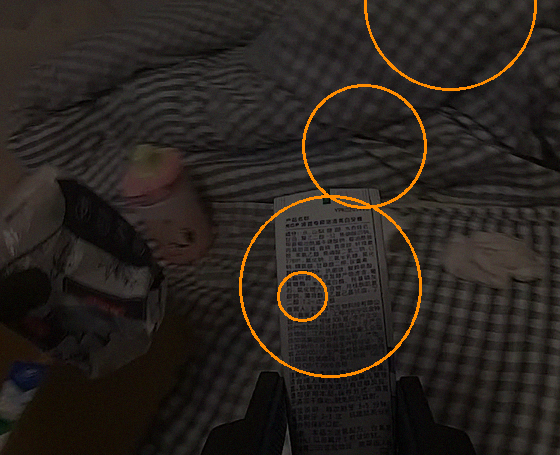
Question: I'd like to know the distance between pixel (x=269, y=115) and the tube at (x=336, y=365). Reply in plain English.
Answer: Somewhere around 46.2 cm.

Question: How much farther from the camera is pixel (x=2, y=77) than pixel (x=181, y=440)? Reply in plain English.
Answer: Estimated 90.8 cm.

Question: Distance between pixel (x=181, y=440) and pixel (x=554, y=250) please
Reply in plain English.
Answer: Roughly 41.2 cm in a straight line.

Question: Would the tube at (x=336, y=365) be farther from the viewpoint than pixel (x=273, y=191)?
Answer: No.

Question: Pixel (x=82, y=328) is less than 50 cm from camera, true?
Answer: Yes.

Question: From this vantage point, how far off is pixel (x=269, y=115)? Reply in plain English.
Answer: Somewhere near 54.2 cm.

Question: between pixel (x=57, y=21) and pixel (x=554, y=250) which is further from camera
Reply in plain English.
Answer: Pixel (x=57, y=21), it's more distant.

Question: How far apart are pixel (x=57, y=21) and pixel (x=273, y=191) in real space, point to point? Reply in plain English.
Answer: Somewhere around 140.6 cm.

